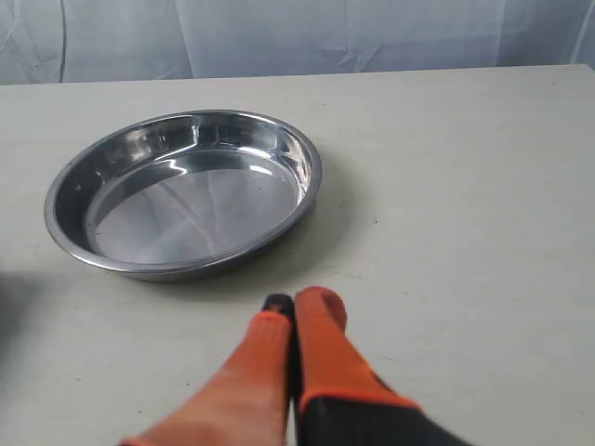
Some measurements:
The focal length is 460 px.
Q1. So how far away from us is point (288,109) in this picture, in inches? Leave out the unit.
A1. 22.1

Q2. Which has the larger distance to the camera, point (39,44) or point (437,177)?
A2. point (39,44)

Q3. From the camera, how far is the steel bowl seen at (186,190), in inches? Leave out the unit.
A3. 17.5

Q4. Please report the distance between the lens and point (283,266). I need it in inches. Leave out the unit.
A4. 14.2

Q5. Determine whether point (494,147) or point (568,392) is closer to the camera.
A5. point (568,392)

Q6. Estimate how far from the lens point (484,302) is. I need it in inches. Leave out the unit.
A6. 12.8

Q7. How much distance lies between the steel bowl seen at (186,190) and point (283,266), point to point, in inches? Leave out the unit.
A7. 5.6

